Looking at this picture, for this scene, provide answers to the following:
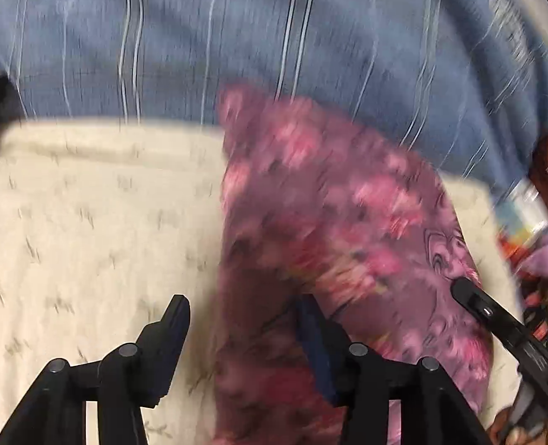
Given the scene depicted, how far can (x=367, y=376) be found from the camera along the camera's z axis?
64 mm

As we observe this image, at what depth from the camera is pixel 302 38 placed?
6.84 inches

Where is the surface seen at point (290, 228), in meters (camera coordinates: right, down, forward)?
(0.009, 0.003, 0.139)

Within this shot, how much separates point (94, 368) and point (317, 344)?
8.0 centimetres

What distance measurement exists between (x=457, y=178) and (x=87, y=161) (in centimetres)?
44.4

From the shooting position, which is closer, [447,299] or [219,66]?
[447,299]

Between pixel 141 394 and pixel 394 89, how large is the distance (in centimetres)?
28.5

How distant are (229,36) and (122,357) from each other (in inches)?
8.71

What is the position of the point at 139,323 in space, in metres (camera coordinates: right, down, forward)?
(-0.085, 0.065, 0.139)

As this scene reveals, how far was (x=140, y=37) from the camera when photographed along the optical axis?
0.149 metres

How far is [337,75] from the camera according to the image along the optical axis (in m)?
0.198

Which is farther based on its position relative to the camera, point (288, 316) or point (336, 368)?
point (288, 316)

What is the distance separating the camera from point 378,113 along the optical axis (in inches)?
8.85

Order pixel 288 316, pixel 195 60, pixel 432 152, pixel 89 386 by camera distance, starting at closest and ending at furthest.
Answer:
pixel 89 386 → pixel 288 316 → pixel 195 60 → pixel 432 152

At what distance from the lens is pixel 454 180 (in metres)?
0.287

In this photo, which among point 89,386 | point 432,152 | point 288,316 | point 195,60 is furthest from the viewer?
point 432,152

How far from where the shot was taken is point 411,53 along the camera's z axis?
0.183 m

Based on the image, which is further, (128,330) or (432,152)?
(432,152)

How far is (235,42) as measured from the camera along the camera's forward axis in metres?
0.170

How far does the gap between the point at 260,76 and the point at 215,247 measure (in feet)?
0.483

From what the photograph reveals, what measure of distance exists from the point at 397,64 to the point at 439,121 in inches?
3.44

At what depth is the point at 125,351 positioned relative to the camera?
0.066 meters

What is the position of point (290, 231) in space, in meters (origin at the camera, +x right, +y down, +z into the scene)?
(0.009, 0.005, 0.138)
